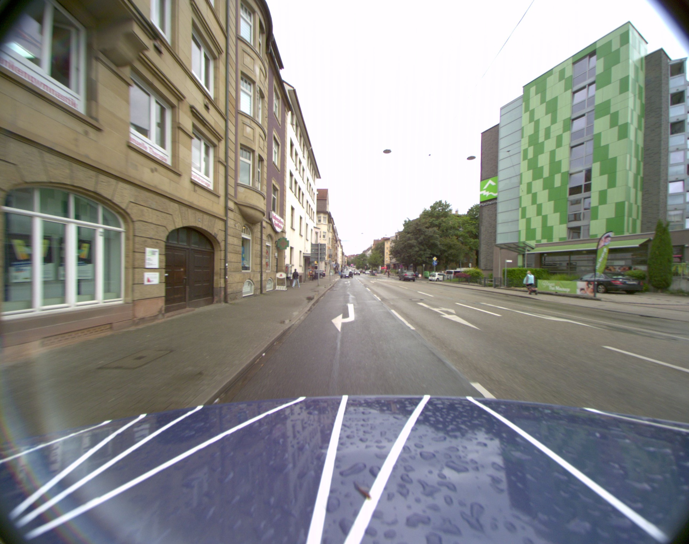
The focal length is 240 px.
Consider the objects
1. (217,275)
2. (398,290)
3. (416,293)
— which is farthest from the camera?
(398,290)

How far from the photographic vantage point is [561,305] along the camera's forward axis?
12252 mm

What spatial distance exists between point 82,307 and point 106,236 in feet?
5.13

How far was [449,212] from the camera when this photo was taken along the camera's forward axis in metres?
62.4

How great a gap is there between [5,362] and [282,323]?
504cm

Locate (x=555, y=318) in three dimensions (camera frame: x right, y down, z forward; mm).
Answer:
(7180, 1501, 8278)

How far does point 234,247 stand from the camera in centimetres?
1074

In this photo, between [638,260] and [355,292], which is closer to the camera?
[355,292]

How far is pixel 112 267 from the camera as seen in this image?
5662 millimetres

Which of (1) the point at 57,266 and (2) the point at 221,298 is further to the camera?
(2) the point at 221,298

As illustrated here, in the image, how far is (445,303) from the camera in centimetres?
1165

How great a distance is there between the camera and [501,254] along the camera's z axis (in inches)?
1031

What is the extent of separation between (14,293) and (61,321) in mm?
780

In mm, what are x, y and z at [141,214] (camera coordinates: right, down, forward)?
(-5028, -1471, 5954)

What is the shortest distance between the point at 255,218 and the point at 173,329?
688 cm

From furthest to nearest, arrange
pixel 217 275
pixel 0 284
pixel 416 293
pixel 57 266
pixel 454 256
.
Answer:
1. pixel 454 256
2. pixel 416 293
3. pixel 217 275
4. pixel 57 266
5. pixel 0 284

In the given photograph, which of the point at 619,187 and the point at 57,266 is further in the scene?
the point at 619,187

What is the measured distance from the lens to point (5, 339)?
362 cm

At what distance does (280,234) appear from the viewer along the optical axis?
17.7 metres

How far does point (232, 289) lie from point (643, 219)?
34131mm

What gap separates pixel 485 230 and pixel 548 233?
871 cm

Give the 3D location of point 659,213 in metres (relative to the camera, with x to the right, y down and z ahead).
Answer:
(27.45, -5.33, 21.17)

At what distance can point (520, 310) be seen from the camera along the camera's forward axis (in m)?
9.76
